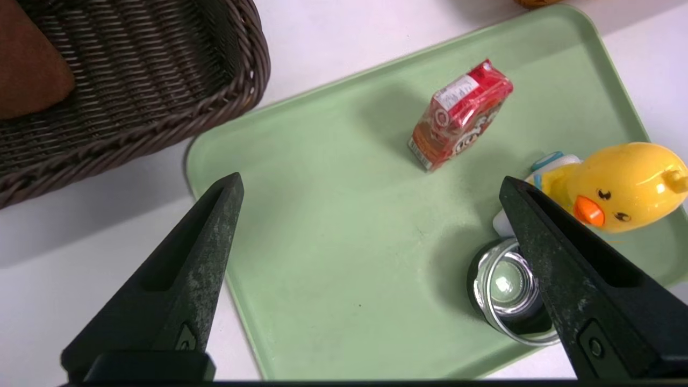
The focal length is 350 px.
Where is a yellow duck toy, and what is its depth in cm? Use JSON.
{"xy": [620, 190], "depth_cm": 19.6}
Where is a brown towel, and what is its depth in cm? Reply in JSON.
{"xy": [36, 78], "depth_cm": 23.9}
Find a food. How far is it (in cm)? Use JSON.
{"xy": [464, 106], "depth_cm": 21.3}
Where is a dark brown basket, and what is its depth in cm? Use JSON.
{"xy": [168, 59], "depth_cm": 29.2}
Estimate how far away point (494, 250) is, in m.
0.264
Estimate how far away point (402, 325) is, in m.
0.286
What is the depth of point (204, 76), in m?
0.293
